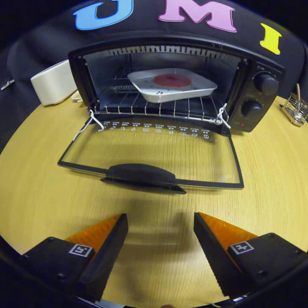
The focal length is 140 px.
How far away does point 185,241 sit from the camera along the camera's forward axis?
136 millimetres

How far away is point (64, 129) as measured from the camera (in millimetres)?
259

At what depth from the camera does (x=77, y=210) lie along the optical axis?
161mm

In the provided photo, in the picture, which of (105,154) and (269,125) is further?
(269,125)

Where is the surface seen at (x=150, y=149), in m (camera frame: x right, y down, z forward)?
(-0.005, -0.008, 0.212)

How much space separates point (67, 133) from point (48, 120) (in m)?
0.126

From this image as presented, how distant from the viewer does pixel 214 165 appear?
7.43 inches

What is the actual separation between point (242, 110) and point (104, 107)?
0.234 m

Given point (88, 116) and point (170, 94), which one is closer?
point (170, 94)

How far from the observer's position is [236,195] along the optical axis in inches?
6.64

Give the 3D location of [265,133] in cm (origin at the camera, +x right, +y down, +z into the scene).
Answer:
(25.7, -6.0, 24.9)

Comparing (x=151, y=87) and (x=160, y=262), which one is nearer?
(x=160, y=262)

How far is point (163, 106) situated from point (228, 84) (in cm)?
11.6

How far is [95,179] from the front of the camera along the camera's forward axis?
0.190 m

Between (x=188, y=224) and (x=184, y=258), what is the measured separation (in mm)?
53

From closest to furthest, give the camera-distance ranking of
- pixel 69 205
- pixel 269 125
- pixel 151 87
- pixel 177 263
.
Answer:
pixel 177 263
pixel 69 205
pixel 151 87
pixel 269 125

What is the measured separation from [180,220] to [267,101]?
0.239 m

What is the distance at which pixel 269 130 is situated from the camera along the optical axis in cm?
25.4

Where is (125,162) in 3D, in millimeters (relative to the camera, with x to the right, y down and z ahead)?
(-41, 13, 201)

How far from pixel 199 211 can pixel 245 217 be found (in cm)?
7.3

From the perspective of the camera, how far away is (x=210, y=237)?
86 mm

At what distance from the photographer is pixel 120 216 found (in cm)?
13.6

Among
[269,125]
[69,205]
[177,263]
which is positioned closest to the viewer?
[177,263]
